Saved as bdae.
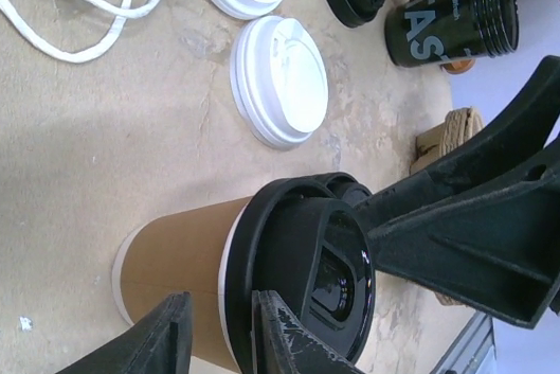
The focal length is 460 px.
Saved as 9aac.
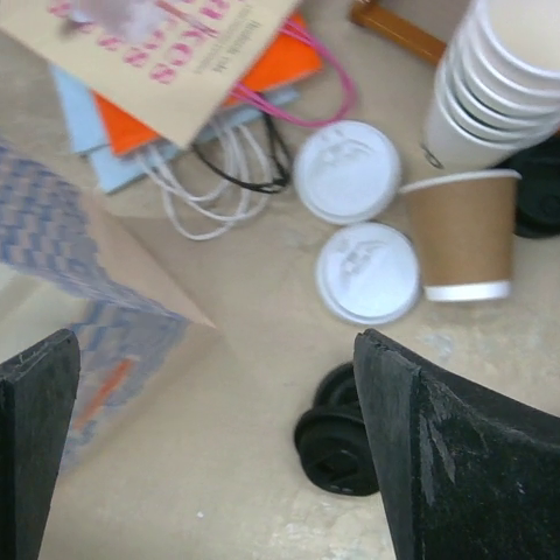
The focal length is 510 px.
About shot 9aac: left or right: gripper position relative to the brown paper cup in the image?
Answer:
left
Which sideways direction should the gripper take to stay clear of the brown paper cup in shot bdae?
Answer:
right
